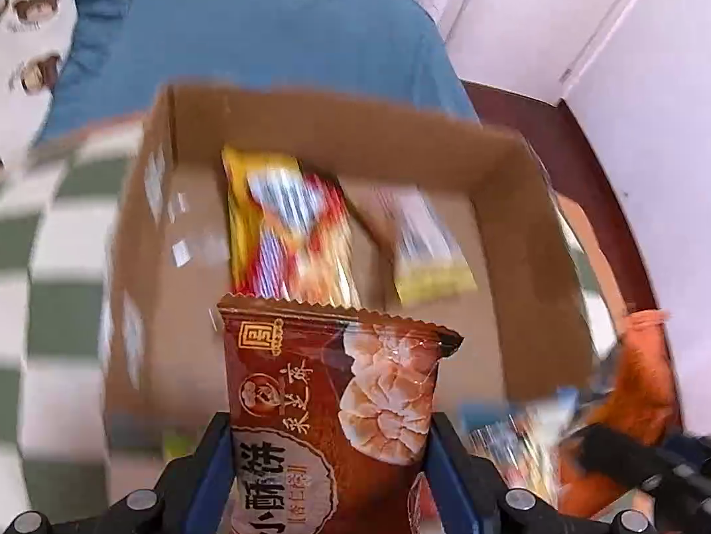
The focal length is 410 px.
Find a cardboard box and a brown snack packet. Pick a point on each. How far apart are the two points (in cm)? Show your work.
Cardboard box: at (484, 180), depth ≈ 39.6 cm
Brown snack packet: at (329, 390), depth ≈ 10.2 cm
Offset in the image plane ≈ 22.8 cm
Depth offset = 39.6 - 10.2 = 29.4 cm
Straight-line distance = sqrt(offset in the image plane^2 + depth offset^2) = sqrt(22.8^2 + 29.4^2) = 37.2 cm
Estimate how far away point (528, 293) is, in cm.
34.3
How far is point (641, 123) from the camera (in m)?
1.369
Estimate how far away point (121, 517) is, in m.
0.065
